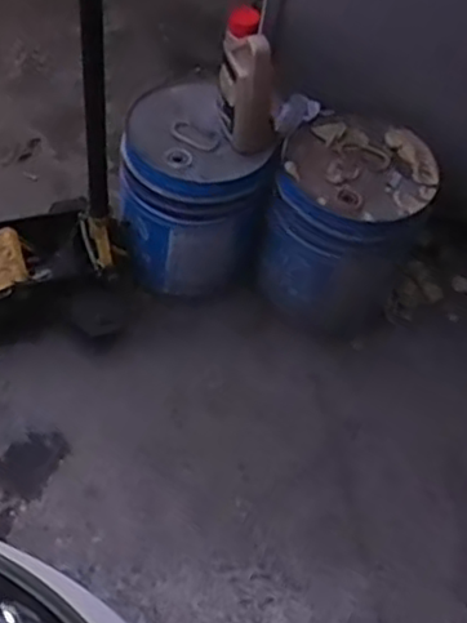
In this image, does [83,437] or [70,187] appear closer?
[83,437]

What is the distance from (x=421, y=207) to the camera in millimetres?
1343

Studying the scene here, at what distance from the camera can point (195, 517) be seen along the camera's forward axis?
1.354 meters

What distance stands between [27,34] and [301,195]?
1.024 m

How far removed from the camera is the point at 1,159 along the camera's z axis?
179.5 cm

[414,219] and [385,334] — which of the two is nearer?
[414,219]

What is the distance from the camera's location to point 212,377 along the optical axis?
1486mm

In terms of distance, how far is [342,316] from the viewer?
5.177 feet

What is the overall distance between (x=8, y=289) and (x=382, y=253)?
65.3cm

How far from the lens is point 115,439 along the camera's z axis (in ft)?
4.584

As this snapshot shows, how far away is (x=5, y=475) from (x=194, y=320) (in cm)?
44.0

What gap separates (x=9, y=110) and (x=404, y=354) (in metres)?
1.017

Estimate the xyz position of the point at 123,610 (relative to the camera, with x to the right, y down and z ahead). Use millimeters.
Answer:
(-169, 454, 1251)

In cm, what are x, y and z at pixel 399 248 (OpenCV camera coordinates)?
(28.1, -11.0, 140.8)

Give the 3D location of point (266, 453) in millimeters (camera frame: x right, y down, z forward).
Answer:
(56, 248, 1451)

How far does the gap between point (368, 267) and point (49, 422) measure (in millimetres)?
624

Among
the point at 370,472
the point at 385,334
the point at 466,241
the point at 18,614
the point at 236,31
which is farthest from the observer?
the point at 466,241

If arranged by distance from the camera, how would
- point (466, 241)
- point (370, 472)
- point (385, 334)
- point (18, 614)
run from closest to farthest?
point (18, 614)
point (370, 472)
point (385, 334)
point (466, 241)

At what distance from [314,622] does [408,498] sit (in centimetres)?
29.5

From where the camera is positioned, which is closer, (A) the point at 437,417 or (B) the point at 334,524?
(B) the point at 334,524

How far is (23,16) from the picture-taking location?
1.981 m

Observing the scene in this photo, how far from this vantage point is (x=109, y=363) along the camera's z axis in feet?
4.794

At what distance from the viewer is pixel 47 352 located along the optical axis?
1.466 metres
